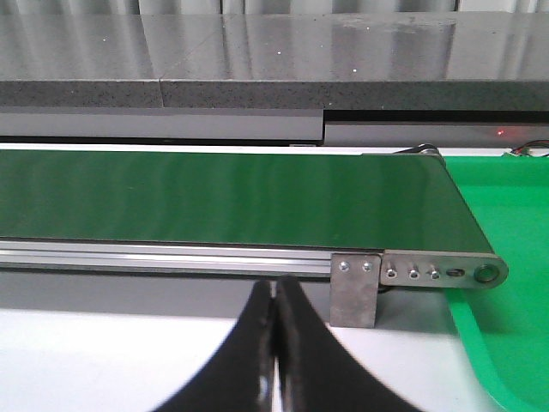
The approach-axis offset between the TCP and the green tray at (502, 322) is 0.169m.
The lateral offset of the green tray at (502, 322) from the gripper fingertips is 0.168m right.
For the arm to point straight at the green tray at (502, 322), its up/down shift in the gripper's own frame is 0.129m down.
